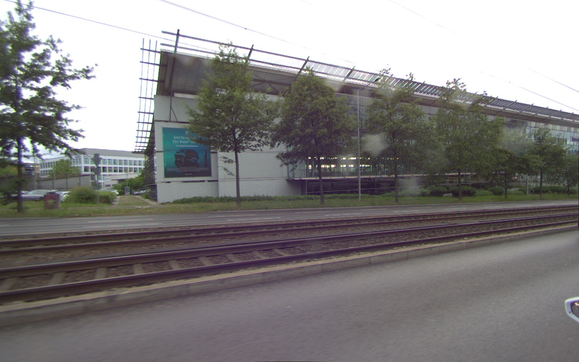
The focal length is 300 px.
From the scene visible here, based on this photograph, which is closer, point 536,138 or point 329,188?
point 329,188

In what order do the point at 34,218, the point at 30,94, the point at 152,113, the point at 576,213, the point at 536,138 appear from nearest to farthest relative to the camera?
1. the point at 576,213
2. the point at 34,218
3. the point at 30,94
4. the point at 152,113
5. the point at 536,138

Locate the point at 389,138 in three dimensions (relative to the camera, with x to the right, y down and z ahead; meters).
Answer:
(9.72, -4.32, 29.66)

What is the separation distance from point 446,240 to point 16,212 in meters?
21.6

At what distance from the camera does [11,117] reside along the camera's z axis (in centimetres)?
1600

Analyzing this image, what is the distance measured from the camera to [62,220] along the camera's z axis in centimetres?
1430

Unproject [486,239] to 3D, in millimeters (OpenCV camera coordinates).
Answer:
(5151, 1421, 7852)

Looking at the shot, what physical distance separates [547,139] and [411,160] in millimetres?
32427

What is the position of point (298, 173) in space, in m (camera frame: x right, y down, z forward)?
(1.04, -1.40, 44.40)

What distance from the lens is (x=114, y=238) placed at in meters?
8.54

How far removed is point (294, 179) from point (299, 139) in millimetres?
19351

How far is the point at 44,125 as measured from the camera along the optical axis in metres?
19.4

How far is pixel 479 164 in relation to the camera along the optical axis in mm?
40130

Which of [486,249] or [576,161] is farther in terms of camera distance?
[576,161]

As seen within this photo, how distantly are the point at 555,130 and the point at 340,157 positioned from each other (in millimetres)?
44061

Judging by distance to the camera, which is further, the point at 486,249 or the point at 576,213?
the point at 576,213

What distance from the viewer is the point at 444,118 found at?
37.5 m

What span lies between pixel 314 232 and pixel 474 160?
102 feet

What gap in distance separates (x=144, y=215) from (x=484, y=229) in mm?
16676

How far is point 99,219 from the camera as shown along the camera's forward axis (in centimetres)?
1495

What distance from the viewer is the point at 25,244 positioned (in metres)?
7.69

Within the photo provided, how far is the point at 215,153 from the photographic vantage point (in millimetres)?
39520

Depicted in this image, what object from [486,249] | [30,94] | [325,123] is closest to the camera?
[486,249]
